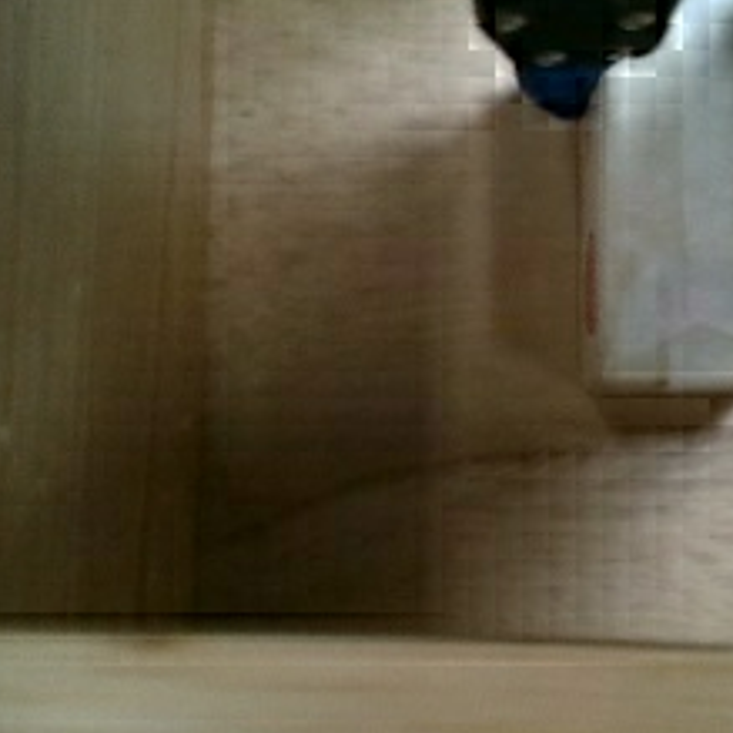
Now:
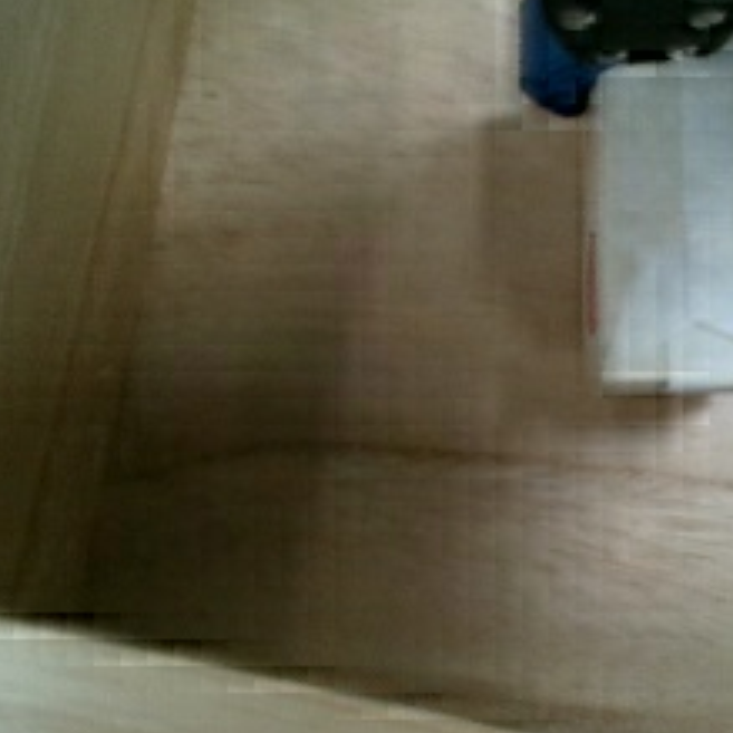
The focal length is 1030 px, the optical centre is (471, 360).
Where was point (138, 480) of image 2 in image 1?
[235, 542]
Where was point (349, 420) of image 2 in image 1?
[456, 433]
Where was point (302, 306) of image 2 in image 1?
[383, 319]
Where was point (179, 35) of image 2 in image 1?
[205, 54]
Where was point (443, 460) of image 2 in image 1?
[566, 458]
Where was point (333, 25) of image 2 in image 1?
[363, 21]
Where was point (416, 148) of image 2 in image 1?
[475, 132]
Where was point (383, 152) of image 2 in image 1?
[440, 142]
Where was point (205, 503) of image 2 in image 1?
[314, 555]
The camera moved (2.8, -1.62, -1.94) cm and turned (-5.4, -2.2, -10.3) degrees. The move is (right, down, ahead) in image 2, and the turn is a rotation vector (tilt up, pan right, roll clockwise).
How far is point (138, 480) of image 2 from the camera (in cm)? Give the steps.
Same point in image 1: (235, 542)
Lens distortion: small
Corrected for the turn = (235, 542) rotated by (5.4, 2.2, 10.3) degrees = (259, 402)
Shift in x = 259 − 138 = 121 px
Pixels from centre = 259 − 471 = -212 px
Depth = (focal length × move right − pixels from centre × move ahead) / shift = (1030 × 2.8 − (-212) × (-1.94)) / 121 = (2884 − 411.28) / 121 = 2472.72 / 121 = 20.4 cm
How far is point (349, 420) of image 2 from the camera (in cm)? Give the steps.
Same point in image 1: (456, 433)
Lens distortion: small
Corrected for the turn = (456, 433) rotated by (5.4, 2.2, 10.3) degrees = (491, 336)
Shift in x = 491 − 349 = 142 px
Pixels from centre = 491 − 471 = 20 px
Depth = (focal length × move right − pixels from centre × move ahead) / shift = (1030 × 2.8 − 20 × (-1.94)) / 142 = (2884 − (-38.8)) / 142 = 2922.8 / 142 = 20.6 cm
